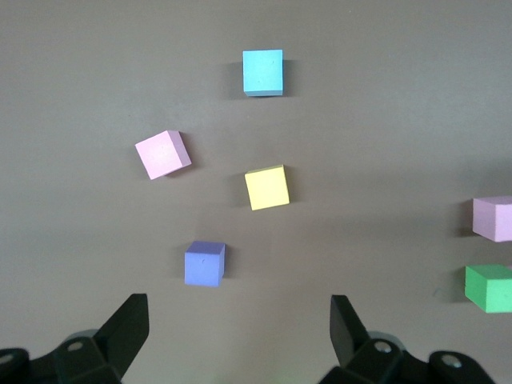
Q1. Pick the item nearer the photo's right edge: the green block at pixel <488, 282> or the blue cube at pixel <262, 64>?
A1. the green block

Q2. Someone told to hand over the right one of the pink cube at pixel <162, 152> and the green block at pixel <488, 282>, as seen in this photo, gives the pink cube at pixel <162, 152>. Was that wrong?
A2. yes

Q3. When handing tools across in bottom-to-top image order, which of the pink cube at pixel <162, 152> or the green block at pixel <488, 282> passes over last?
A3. the pink cube

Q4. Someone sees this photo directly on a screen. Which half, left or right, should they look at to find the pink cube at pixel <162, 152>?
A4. left

